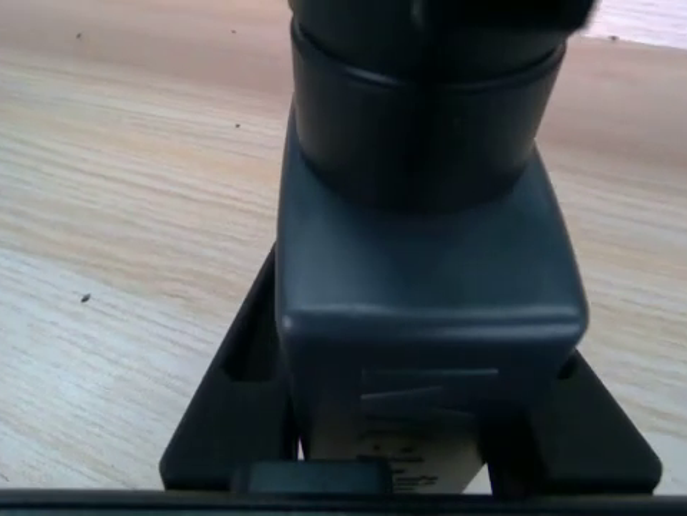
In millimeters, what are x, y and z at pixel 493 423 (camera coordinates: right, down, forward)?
(24, 26, 74)

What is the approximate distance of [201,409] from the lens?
7.4cm

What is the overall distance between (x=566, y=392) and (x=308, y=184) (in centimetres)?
5.6

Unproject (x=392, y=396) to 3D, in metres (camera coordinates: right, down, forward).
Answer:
(0.007, 0.020, 0.067)

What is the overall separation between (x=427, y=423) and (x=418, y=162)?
42mm

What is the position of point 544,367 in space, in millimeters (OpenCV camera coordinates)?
(27, 15, 62)

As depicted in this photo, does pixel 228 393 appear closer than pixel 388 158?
No

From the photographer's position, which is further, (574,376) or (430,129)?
(574,376)

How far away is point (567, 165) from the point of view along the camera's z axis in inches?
10.39

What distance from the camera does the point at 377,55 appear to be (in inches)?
1.89

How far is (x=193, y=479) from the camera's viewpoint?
2.58 inches

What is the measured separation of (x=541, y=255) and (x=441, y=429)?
33 mm

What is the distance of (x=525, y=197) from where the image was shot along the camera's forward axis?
6.5 centimetres

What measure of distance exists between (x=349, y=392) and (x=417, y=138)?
1.40 inches

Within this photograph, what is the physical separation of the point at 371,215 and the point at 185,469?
4.5 cm

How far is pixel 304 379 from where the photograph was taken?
6.3cm

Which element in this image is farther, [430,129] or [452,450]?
[452,450]

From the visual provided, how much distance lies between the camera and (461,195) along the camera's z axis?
0.061 metres

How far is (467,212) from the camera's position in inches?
2.49

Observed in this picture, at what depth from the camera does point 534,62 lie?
0.162ft
